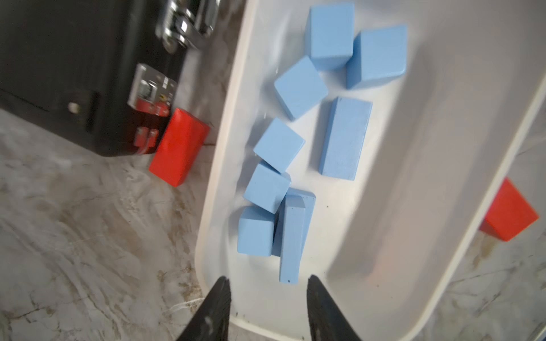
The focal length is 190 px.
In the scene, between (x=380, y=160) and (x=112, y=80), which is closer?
(x=112, y=80)

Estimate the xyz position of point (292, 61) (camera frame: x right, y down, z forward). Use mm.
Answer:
(19, -91, 162)

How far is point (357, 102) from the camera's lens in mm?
151

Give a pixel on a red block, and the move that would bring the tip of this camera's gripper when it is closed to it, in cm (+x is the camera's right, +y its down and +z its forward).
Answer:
[179, 147], offset (-8.0, -7.3, 7.3)

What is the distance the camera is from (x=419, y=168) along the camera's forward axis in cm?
16.1

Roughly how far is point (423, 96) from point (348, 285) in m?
0.174

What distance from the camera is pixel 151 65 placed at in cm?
12.5

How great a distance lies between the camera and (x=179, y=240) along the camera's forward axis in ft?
0.662

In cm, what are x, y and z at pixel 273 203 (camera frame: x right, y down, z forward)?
(0.3, 2.1, 15.5)

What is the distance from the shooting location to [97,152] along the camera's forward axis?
0.415ft

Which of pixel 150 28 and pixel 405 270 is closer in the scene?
pixel 150 28

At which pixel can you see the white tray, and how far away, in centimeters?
(212,177), 11.9 centimeters

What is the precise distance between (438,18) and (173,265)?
32.1cm

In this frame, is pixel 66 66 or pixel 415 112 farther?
pixel 415 112

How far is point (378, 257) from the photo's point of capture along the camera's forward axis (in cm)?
18.1

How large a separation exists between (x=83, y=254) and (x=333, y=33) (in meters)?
0.315

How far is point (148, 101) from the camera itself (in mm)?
129

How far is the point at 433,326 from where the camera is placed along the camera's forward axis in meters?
0.204

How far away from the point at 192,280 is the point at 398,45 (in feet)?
0.884
